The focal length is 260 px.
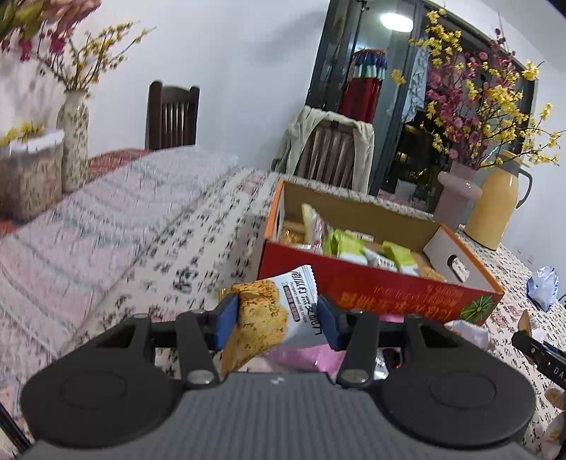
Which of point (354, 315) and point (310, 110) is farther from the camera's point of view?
point (310, 110)

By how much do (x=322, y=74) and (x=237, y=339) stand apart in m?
2.14

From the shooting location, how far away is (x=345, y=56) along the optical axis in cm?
164.3

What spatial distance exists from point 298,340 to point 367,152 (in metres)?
1.45

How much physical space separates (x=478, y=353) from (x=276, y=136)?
201.1 cm

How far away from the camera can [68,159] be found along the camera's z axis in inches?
13.96

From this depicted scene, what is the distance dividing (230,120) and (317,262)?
1771 mm

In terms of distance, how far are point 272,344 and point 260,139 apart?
1.93 meters

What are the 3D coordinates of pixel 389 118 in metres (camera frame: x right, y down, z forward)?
(1.018, -1.075, 2.118)

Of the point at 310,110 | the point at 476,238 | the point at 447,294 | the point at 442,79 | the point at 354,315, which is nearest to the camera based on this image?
the point at 354,315

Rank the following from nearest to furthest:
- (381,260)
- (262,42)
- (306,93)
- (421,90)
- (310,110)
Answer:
(381,260) < (310,110) < (262,42) < (306,93) < (421,90)

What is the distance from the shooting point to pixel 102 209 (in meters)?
0.34

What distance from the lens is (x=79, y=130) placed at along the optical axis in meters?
0.35

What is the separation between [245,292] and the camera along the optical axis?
0.14 m

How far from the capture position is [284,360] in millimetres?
190

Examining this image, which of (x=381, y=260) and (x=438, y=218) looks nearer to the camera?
(x=381, y=260)

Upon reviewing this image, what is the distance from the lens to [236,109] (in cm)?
172.6

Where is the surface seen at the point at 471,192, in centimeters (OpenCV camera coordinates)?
(53.8, -11.9, 59.0)

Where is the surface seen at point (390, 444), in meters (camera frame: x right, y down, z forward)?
(0.022, 0.041, 0.036)

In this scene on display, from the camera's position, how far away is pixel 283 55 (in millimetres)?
1630

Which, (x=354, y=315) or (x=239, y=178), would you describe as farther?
(x=239, y=178)

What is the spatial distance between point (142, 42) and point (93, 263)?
2.508ft

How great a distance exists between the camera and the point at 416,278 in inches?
9.53
